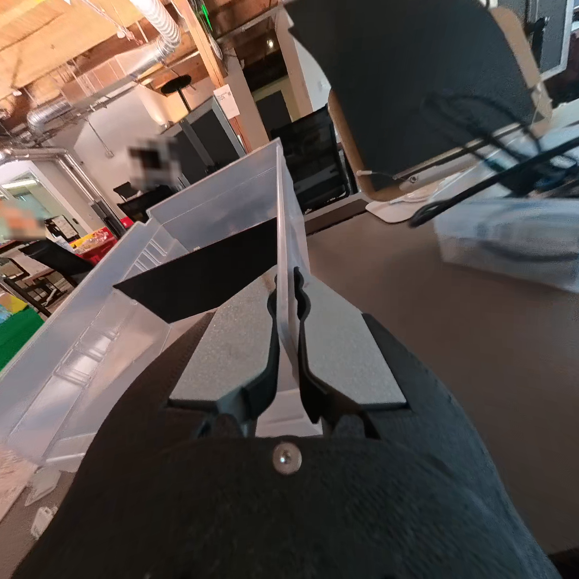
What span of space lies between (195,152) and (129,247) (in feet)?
2.049

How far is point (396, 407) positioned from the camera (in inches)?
2.50

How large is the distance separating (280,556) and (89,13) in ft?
19.778

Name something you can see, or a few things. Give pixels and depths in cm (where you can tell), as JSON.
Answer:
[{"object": "black switch", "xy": [200, 282], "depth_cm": 25.3}, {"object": "clear plastic bin", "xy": [94, 329]}]

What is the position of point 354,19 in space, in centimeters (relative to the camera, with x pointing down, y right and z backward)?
(-50.8, 12.2, -45.7)

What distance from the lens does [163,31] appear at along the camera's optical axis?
11.232ft

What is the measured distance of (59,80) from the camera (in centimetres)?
430.3

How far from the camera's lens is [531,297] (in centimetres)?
26.3

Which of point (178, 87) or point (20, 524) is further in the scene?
point (178, 87)

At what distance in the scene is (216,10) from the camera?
494.1 centimetres

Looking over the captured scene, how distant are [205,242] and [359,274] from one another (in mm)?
258

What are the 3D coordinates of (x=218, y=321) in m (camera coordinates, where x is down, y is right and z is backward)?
(0.012, -0.026, -0.090)

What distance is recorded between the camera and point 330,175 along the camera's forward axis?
76.07 inches

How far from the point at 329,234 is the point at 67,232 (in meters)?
5.021

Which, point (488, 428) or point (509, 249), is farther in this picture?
point (509, 249)

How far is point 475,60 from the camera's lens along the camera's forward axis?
409 mm

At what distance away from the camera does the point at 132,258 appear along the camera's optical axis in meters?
0.297

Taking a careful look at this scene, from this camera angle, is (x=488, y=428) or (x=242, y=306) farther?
(x=488, y=428)
